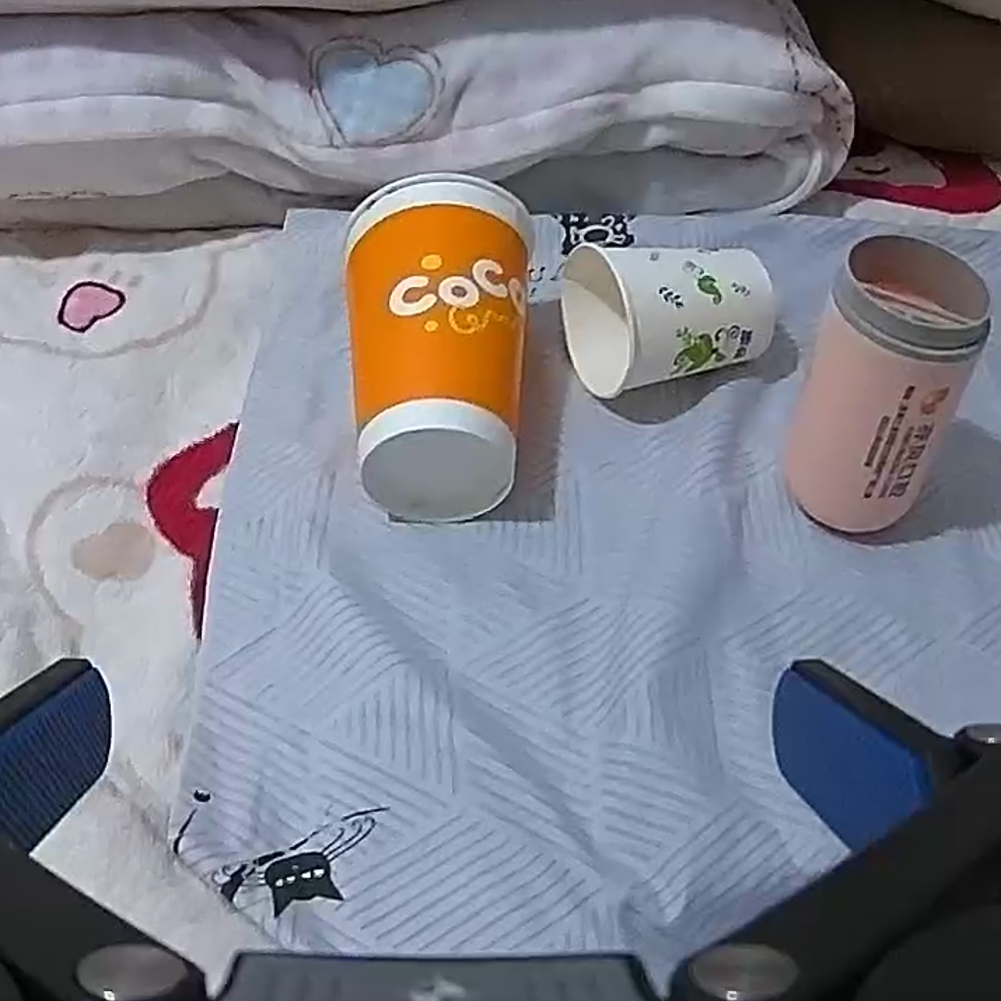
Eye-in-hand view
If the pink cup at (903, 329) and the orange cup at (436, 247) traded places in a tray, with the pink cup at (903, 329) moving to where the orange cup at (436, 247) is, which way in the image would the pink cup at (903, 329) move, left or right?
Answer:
left
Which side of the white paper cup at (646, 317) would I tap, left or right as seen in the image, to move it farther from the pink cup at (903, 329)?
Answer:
right
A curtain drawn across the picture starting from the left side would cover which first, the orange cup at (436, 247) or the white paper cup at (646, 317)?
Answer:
the orange cup
